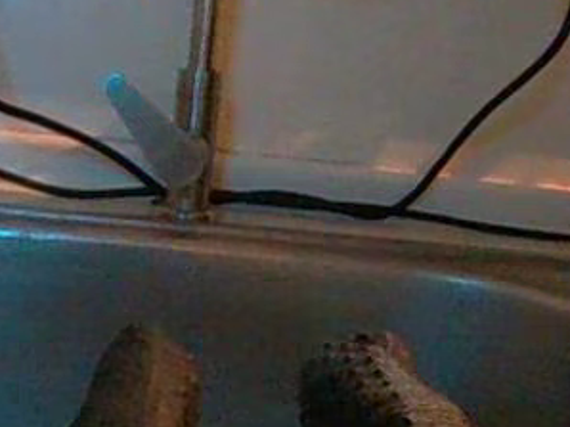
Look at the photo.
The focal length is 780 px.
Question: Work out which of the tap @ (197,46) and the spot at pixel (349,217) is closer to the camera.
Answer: The tap @ (197,46) is the nearer one.

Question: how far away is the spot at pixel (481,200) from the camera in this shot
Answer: Looks like 53.5 cm.

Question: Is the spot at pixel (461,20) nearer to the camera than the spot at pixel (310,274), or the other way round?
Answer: I'd say the spot at pixel (310,274).

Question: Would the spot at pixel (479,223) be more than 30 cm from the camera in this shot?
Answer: yes

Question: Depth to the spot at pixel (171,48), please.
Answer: Maybe 48.4 cm.

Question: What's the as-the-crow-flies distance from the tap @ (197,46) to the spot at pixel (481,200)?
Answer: approx 22.2 cm

